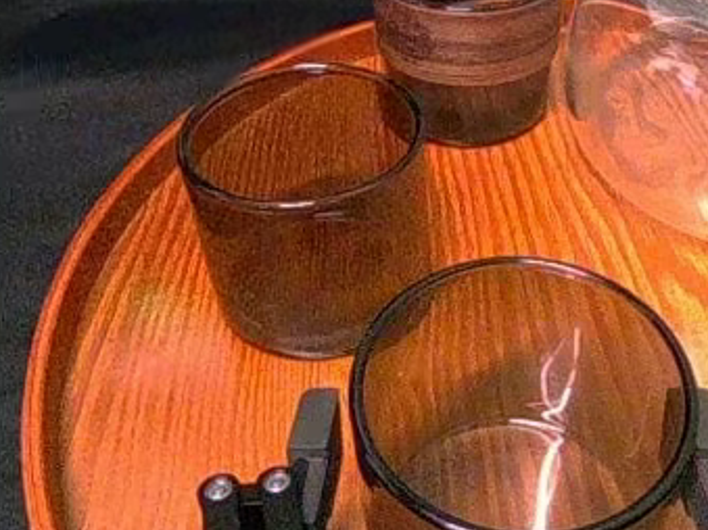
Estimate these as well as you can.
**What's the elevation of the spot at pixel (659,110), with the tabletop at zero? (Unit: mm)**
It's 50 millimetres up.

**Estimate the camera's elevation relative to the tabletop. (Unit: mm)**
The camera is at 190 millimetres.

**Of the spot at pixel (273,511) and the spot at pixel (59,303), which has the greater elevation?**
The spot at pixel (273,511) is higher.

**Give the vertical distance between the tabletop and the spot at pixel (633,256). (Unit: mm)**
Its height is 0 millimetres.

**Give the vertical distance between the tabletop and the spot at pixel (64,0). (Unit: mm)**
Its height is 0 millimetres.

